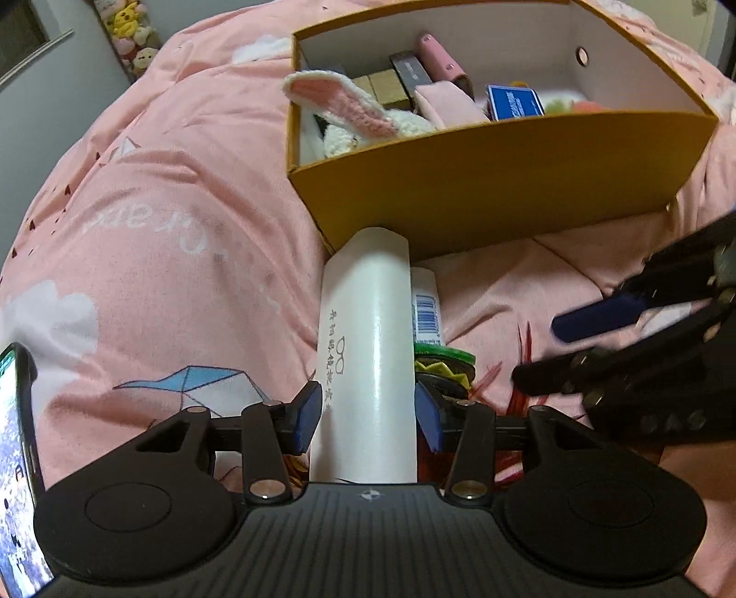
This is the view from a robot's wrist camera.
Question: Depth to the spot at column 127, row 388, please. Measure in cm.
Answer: Approximately 10.8 centimetres.

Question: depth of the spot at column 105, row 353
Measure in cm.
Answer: Approximately 11.1 centimetres.

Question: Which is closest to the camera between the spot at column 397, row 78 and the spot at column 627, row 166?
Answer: The spot at column 627, row 166.

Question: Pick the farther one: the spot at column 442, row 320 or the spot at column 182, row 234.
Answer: The spot at column 442, row 320.

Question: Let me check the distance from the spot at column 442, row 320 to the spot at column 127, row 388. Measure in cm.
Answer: Approximately 19.1 centimetres.

